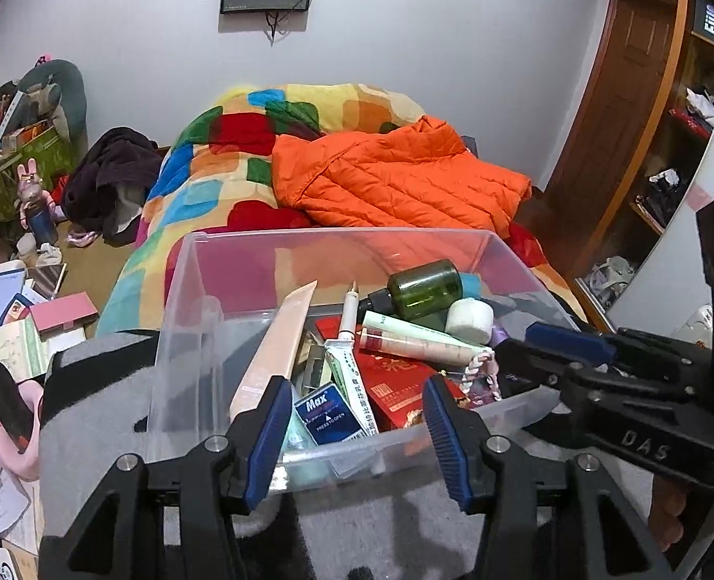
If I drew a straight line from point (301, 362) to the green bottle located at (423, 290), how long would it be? approx. 11.0 cm
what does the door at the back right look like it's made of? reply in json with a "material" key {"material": "wood"}
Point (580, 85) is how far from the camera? approx. 147.8 cm
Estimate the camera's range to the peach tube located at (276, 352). approx. 19.9 cm
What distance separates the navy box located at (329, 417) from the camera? approx. 16.5 cm
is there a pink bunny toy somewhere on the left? yes, there is
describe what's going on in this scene a black gripper with blue pads is held in front of an open bin full of tubes, bottles and small boxes, which sits on a grey and black blanket. behind it there's a colorful patchwork cover with something orange and quilted on top. the room around it is cluttered, with a pile of stuff on the left and shelves by a door on the right.
